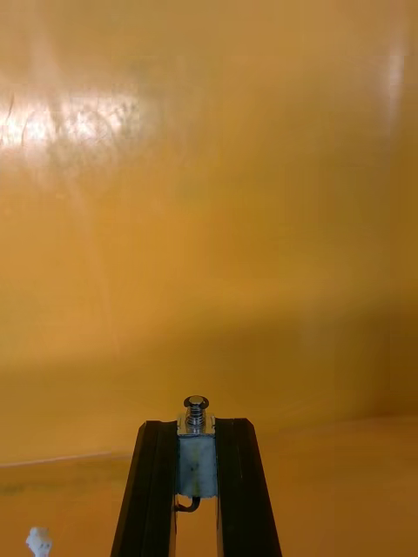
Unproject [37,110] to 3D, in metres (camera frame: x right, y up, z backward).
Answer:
(-0.052, 0.052, -0.109)

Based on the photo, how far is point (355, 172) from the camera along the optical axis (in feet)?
0.395

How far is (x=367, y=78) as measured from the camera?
110 millimetres

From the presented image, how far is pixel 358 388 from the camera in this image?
0.153 metres

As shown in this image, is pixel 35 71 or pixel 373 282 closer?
pixel 35 71

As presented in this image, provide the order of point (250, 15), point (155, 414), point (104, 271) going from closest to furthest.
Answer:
point (250, 15)
point (104, 271)
point (155, 414)

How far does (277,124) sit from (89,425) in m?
0.146

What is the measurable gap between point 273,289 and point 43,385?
10.5cm

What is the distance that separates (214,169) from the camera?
4.64 inches

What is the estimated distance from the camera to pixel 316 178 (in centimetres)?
12.1

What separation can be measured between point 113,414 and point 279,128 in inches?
5.31

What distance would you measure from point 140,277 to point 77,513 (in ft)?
0.333

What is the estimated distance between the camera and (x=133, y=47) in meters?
0.105

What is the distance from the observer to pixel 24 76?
10.6cm

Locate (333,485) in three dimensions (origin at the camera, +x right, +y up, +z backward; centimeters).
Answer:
(5.3, -8.7, -13.6)

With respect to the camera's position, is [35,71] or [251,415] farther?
[251,415]

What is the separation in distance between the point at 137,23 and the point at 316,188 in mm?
78

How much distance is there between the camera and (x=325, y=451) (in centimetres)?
15.0

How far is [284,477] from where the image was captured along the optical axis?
0.142 meters

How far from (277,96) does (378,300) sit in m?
0.088

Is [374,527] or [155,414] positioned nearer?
[374,527]

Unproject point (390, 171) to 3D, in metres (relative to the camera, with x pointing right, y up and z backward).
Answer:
(0.068, 0.035, -0.121)

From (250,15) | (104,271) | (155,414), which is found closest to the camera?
(250,15)
